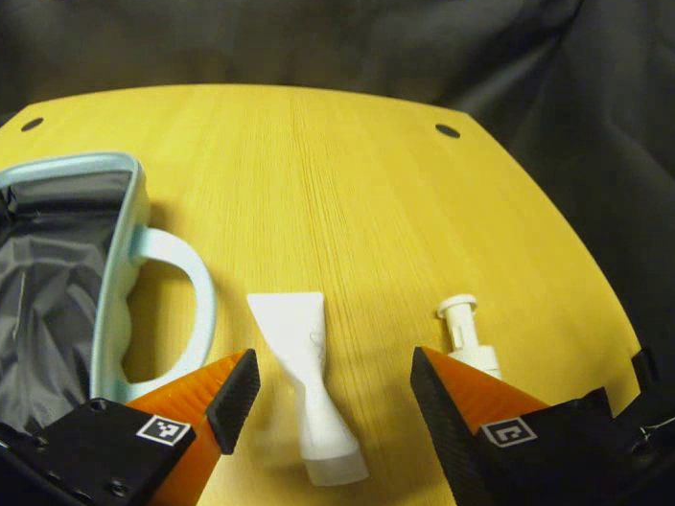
Comparing pixel (332, 30) and the white pump bottle at pixel (470, 339), the smaller distance from the camera belongs to the white pump bottle at pixel (470, 339).
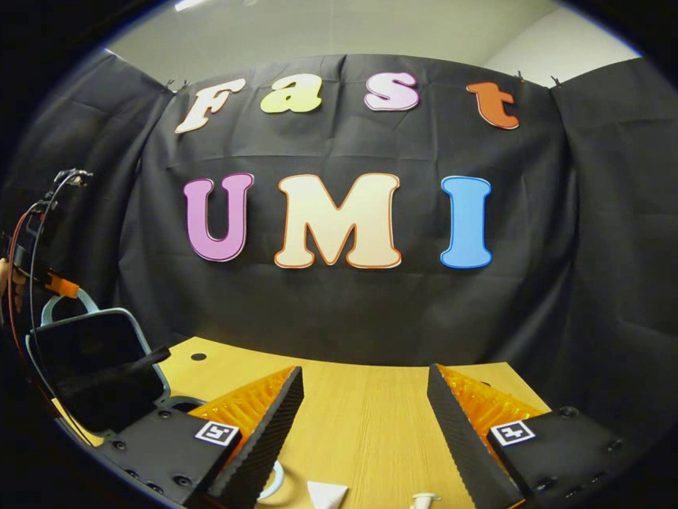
Comparing the wooden table at pixel (368, 423) and pixel (293, 275), the smaller distance from the camera belongs to the wooden table at pixel (368, 423).
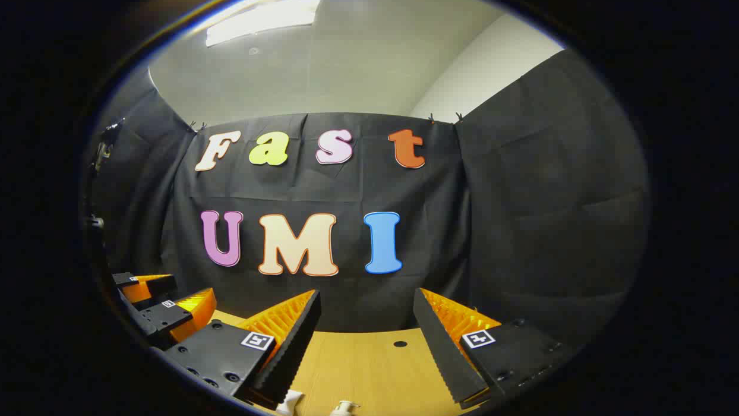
Comparing pixel (431, 173) and pixel (421, 80), the smaller distance from the camera belongs to pixel (431, 173).
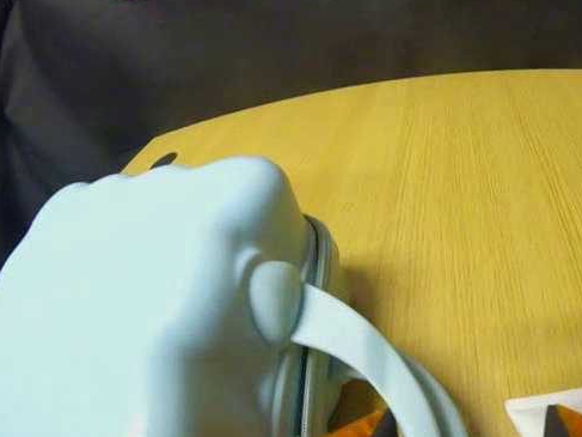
Comparing pixel (391, 388) and pixel (274, 241), the smaller distance from the camera belongs to pixel (391, 388).
